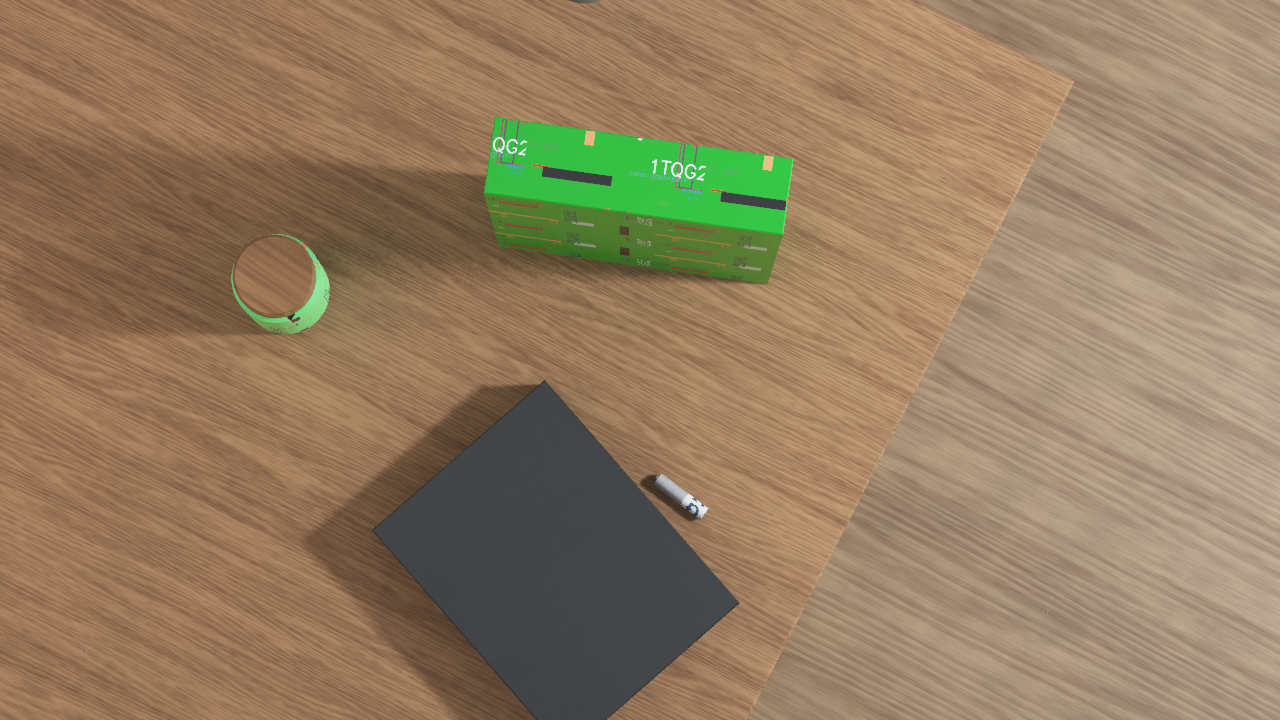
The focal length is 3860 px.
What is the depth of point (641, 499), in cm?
282.9
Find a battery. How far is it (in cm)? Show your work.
Pixel: (680, 496)
Edges: (656, 478), (704, 514)
Span in the image = √((704 - 656)² + (514 - 478)²) = 60 px
Actual span ≈ 4.4 cm
Distance from the camera = focal length × actual span / span in the image = 3860 × 4.4 / 60 = 283.1 cm
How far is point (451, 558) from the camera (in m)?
2.825
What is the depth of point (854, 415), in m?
2.873
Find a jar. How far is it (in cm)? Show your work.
Pixel: (280, 283)
Edges: (247, 311), (314, 255)
Span in the image = √((314 - 247)² + (311 - 255)²) = 87 px
Actual span ≈ 6.3 cm
Distance from the camera = focal length × actual span / span in the image = 3860 × 6.3 / 87 = 279.5 cm
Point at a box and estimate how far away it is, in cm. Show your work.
Pixel: (555, 564)
Edges: (458, 455), (653, 678)
Span in the image = √((653 - 458)² + (678 - 455)²) = 296 px
Actual span ≈ 21.7 cm
Distance from the camera = focal length × actual span / span in the image = 3860 × 21.7 / 296 = 283.0 cm
